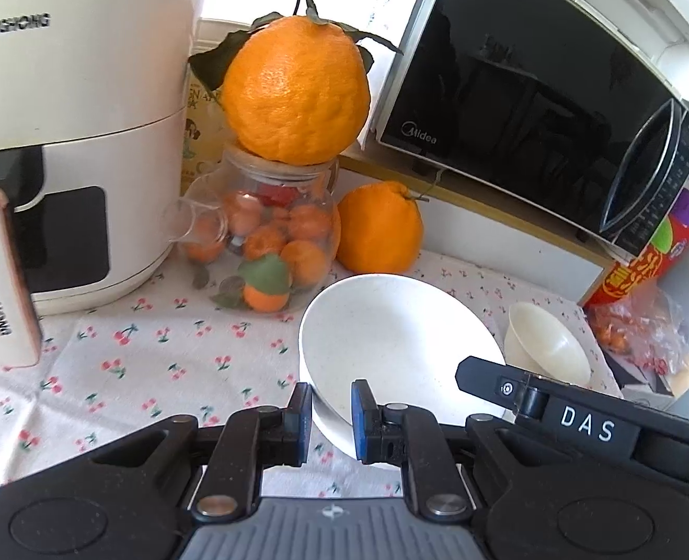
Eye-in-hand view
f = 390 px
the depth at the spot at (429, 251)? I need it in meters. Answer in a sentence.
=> It's 0.495 m away.
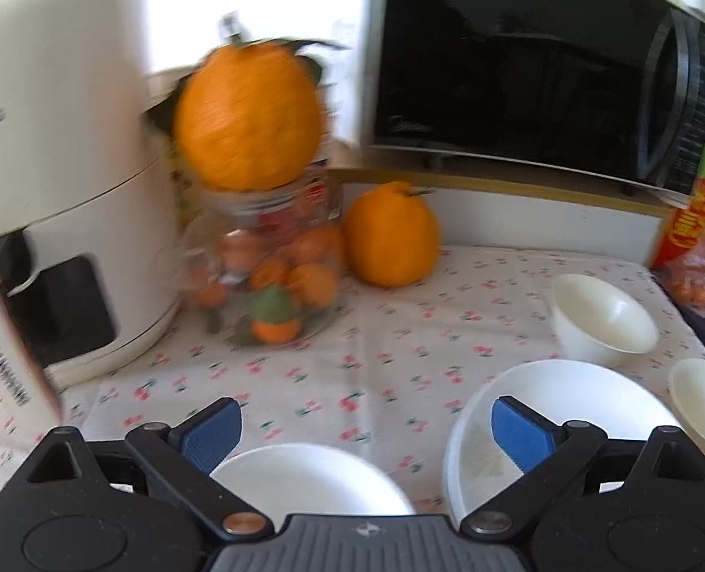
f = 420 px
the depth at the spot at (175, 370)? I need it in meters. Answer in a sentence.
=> It's 0.293 m away.
